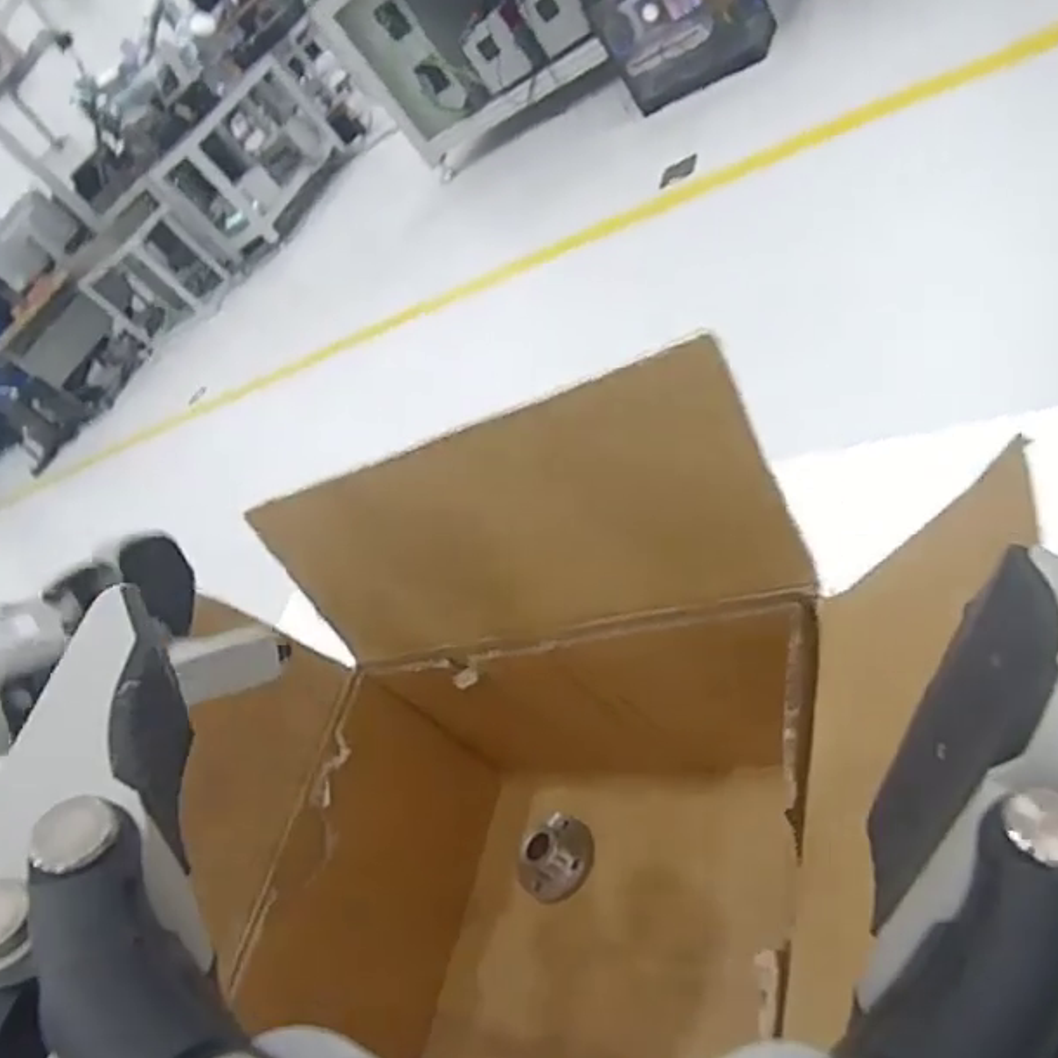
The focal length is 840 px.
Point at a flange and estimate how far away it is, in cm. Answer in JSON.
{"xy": [550, 859], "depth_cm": 53.5}
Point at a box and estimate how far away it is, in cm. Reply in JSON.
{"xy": [522, 512], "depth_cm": 37.2}
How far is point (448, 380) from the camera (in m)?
2.549
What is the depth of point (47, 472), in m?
4.923
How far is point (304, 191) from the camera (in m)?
5.232
